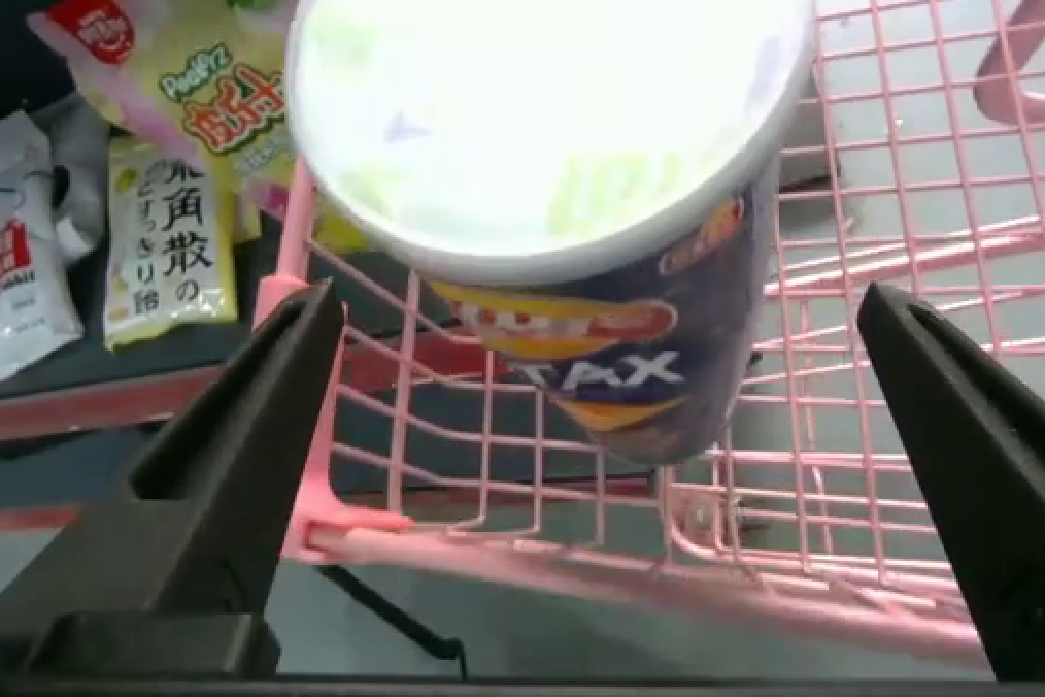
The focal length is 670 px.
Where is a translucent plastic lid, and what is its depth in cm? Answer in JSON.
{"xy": [532, 89], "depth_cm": 7.7}
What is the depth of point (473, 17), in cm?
8.2
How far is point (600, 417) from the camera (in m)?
0.17
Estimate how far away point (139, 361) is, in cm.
51.9
